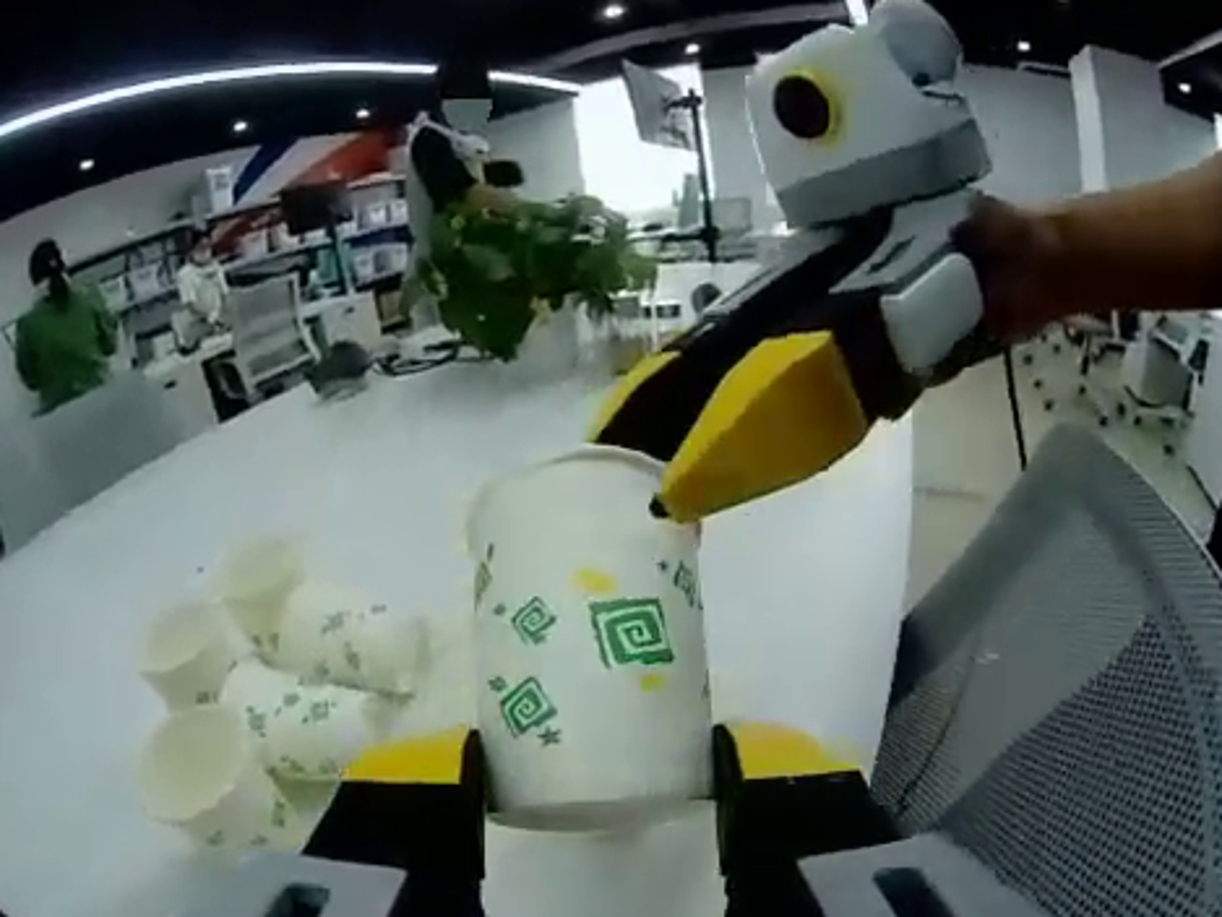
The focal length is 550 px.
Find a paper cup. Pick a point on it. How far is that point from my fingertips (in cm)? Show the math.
Where the fingertips would meet: pixel (580, 682), depth ≈ 12.4 cm
Paper cup: pixel (592, 694), depth ≈ 9.8 cm
Ahead = object depth - fingertip depth = 9.8 - 12.4 = -2.6 cm
Right of the fingertips ≈ 0.3 cm
Down from the fingertips ≈ -0.8 cm
Distance = sqrt(ahead^2 + right^2 + down^2) = sqrt((-2.6)^2 + 0.3^2 + (-0.8)^2) = 2.7 cm
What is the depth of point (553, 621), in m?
0.109
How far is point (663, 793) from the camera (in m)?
0.088
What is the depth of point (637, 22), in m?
3.963
